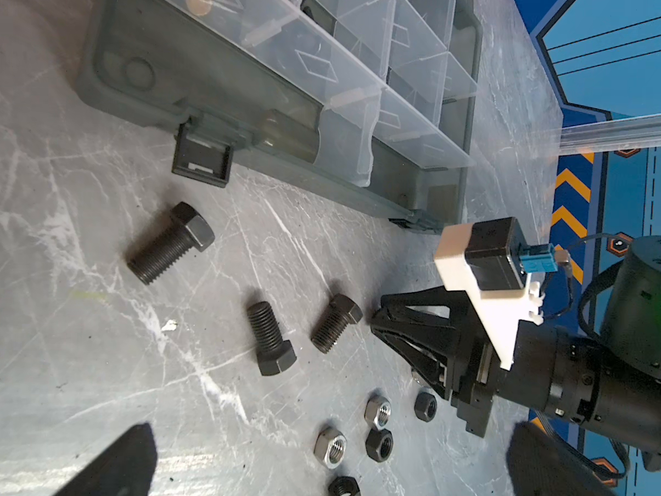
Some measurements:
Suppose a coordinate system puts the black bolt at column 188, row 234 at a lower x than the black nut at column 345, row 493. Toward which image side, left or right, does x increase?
Right
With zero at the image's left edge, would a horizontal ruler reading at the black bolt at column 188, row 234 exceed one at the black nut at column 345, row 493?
No
